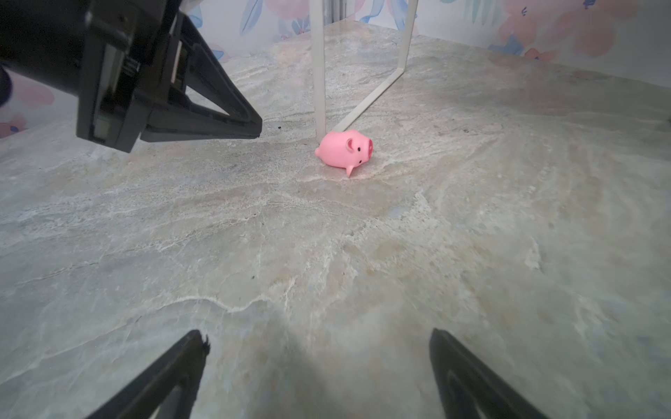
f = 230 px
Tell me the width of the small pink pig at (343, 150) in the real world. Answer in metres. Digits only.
0.043
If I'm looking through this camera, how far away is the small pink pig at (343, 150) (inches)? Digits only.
8.1
